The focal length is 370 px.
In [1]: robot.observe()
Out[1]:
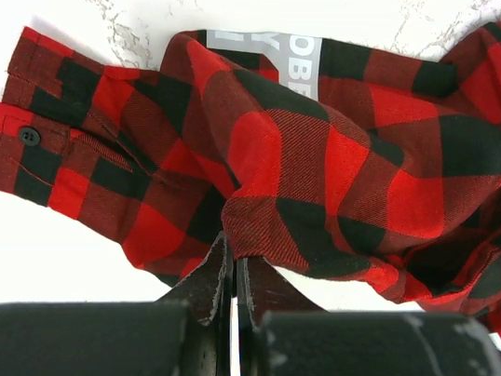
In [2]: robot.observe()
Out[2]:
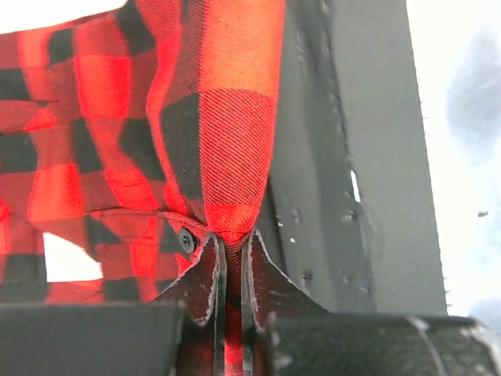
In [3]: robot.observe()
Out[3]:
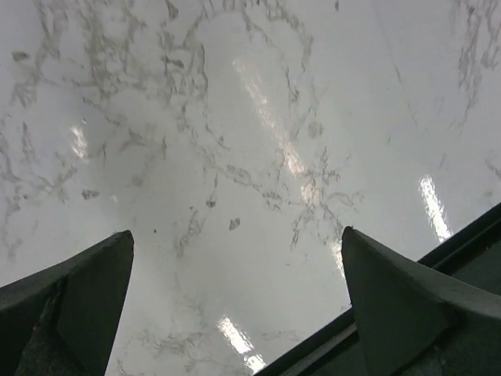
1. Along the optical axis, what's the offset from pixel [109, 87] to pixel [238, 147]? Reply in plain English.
Pixel [238, 147] is 1.5 inches farther back.
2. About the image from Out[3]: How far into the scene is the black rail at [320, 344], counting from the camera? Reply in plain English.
Roughly 13.5 inches from the viewpoint.
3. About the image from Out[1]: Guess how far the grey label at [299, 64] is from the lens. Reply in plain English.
About 8.9 inches from the camera.
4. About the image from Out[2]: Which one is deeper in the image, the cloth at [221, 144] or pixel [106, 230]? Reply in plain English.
It's pixel [106, 230].
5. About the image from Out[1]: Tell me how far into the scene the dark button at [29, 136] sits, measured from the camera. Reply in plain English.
The depth is 8.2 inches.
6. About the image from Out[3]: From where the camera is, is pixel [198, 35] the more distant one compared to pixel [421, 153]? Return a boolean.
false
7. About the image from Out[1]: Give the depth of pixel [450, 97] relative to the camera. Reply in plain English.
9.7 inches.
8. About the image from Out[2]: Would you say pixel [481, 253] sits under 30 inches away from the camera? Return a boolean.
true
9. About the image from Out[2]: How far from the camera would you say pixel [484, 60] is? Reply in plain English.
Depth: 10.0 inches.
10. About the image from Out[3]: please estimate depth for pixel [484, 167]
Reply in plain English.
It's about 13.3 inches away.
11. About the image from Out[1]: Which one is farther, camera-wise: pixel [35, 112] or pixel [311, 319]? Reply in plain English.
Pixel [35, 112] is the farther one.
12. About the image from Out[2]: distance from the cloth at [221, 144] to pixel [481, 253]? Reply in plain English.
Looks like 9.6 inches.
